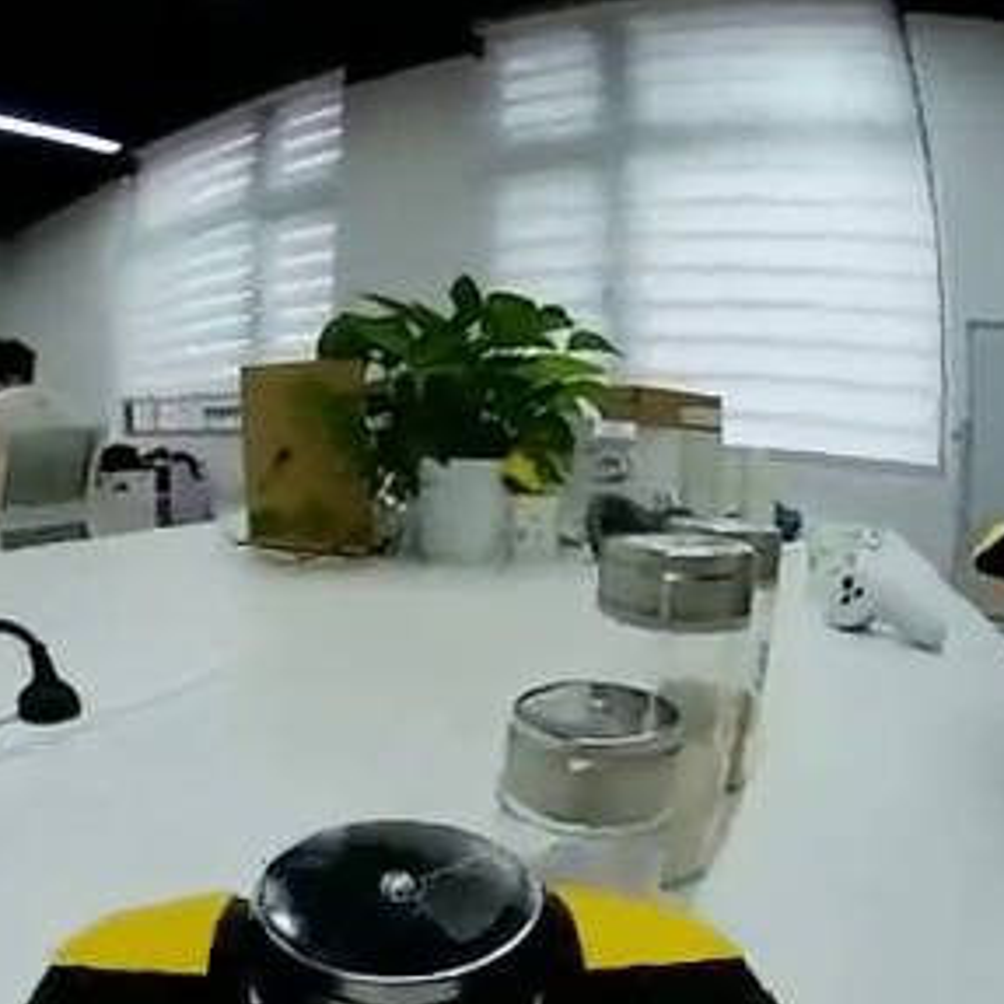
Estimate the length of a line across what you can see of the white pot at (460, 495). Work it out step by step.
Actual size ≈ 11.2 cm
Edges: (418, 510), (508, 510)
Size in the image = 508 - 418 = 90 px
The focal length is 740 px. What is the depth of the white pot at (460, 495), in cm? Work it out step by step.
Distance from the camera = focal length * actual size / size in the image = 740 * 11.2 / 90 = 92.1 cm
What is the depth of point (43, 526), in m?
2.415
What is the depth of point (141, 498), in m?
3.026
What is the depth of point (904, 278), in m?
1.804
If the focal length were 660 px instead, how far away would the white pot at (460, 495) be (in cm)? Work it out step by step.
Distance from the camera = focal length * actual size / size in the image = 660 * 11.2 / 90 = 82.1 cm
